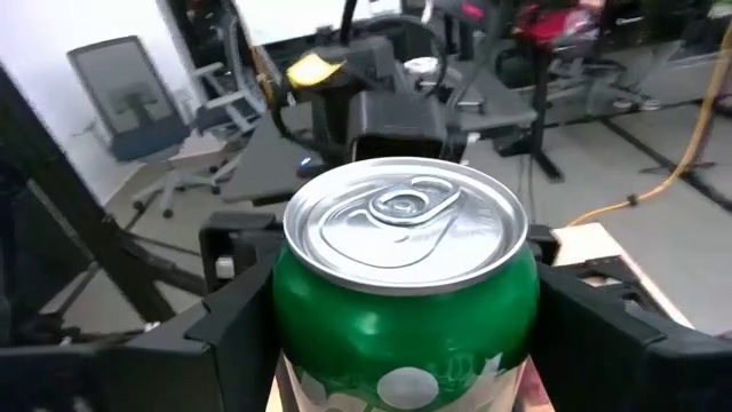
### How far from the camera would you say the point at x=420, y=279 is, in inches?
Roughly 2.8 in.

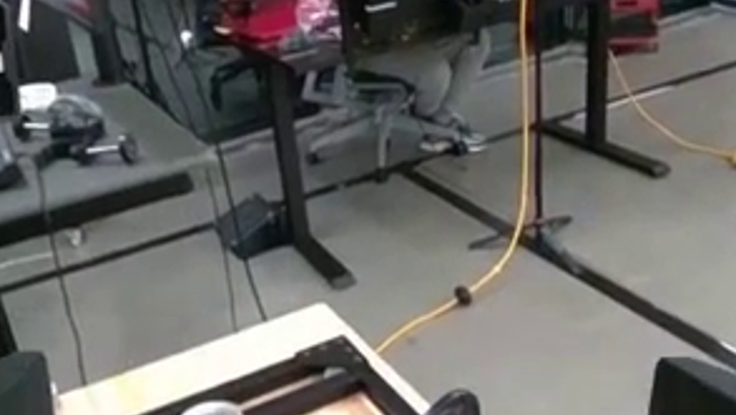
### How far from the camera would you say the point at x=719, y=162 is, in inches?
Roughly 129.6 in.

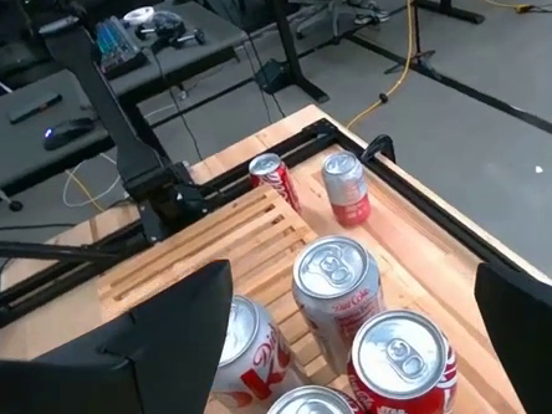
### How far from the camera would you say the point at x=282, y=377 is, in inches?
Roughly 11.5 in.

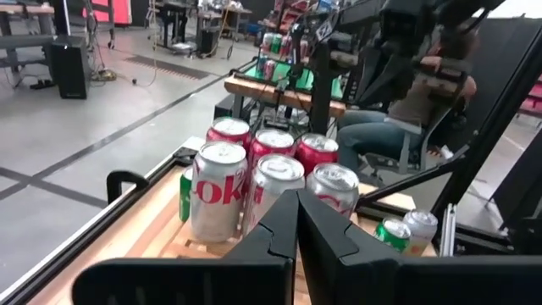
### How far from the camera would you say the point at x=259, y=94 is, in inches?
Roughly 66.9 in.

